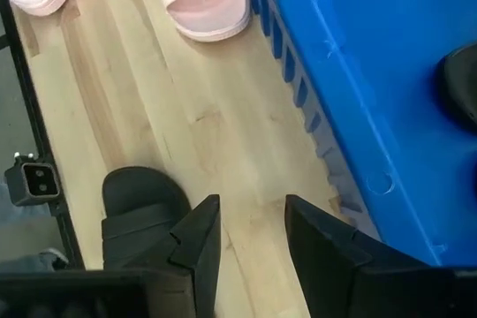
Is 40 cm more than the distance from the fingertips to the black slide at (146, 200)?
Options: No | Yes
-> Yes
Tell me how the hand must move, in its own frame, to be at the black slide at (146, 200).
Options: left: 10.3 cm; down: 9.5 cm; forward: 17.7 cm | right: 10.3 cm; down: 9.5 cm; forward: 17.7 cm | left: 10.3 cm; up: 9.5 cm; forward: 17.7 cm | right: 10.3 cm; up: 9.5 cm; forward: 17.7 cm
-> left: 10.3 cm; down: 9.5 cm; forward: 17.7 cm
